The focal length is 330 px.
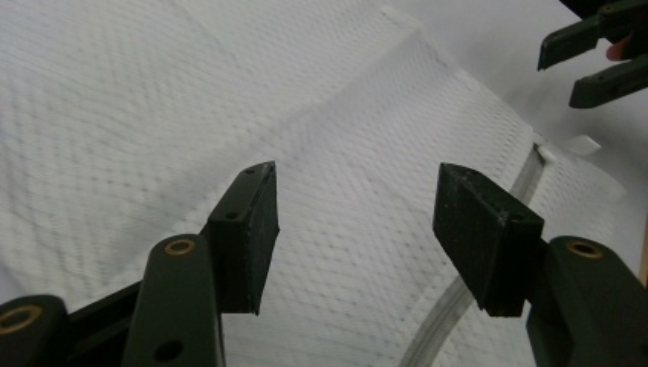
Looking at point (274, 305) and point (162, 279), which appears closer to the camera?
point (162, 279)

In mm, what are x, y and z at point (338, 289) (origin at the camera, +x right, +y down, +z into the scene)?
(7, 50, 156)

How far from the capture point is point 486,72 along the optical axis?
11.05 inches

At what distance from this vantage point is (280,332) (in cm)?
13.9

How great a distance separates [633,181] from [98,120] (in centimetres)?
39.7

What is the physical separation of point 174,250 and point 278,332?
0.085 metres

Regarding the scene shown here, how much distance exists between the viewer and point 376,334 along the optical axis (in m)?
0.154

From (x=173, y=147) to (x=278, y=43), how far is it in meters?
0.101

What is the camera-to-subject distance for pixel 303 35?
0.223 meters

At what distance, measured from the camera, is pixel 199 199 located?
0.497ft

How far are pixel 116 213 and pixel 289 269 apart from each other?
77 millimetres

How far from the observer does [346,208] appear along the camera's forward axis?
0.580ft

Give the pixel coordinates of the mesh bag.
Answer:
(344,176)

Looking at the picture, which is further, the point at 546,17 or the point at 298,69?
the point at 546,17

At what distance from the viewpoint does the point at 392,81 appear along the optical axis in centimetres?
23.4

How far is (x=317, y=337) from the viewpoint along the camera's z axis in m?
0.143

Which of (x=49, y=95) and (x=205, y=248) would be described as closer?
(x=205, y=248)

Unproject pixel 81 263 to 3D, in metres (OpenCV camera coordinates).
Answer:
(-0.093, 0.031, 0.126)
